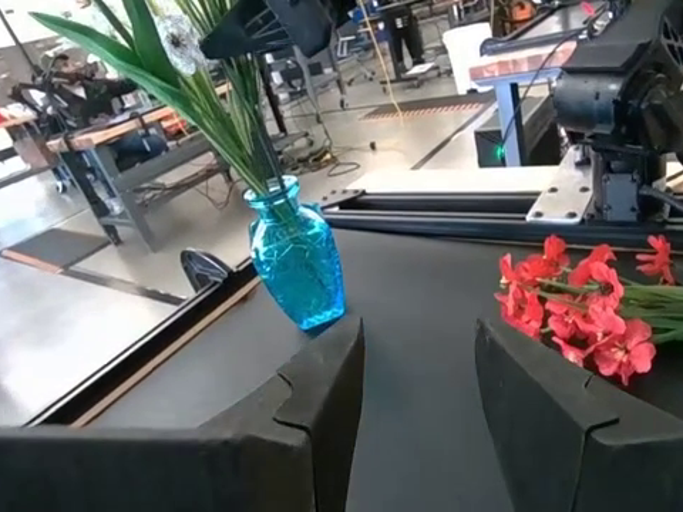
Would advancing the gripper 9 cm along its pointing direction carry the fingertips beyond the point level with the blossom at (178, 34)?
No
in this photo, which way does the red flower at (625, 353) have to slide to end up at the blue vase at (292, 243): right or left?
Left
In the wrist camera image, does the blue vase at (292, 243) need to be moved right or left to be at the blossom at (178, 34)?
Left
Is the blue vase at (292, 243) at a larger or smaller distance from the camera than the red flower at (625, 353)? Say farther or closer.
Farther
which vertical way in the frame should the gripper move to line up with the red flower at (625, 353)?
Down
